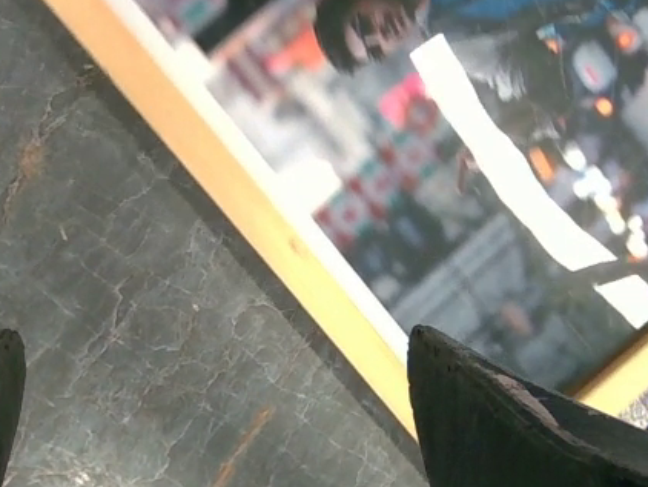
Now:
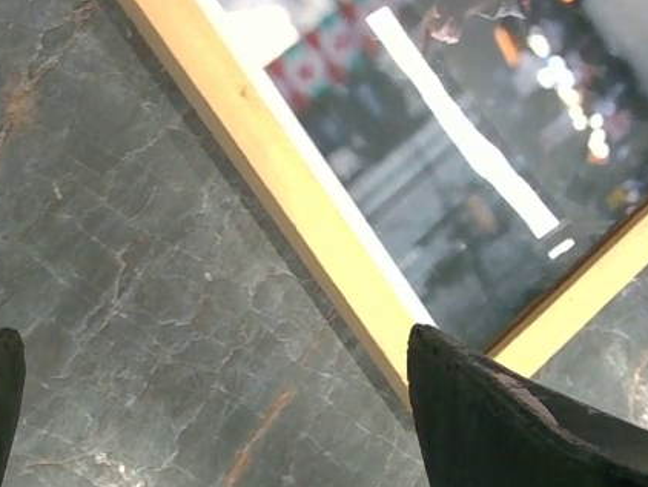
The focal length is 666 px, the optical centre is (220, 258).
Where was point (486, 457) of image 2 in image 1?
on the gripper
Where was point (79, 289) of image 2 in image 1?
[81, 319]
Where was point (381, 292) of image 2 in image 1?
[349, 321]
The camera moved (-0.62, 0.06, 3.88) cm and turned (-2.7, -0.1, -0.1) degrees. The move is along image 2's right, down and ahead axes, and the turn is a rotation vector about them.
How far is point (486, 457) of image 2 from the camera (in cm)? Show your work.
In image 1: it moves with the camera, so can't triangulate
Depth by eye ≈ 10.4 cm
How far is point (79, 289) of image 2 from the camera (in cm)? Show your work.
In image 1: (81, 319)
Lens distortion: small
Corrected for the turn = (81, 319) rotated by (2.7, 0.1, 0.1) degrees = (83, 287)
Disparity in x = 83 - 79 = 4 px, too small to triangulate
Depth by eye ≈ 27.2 cm
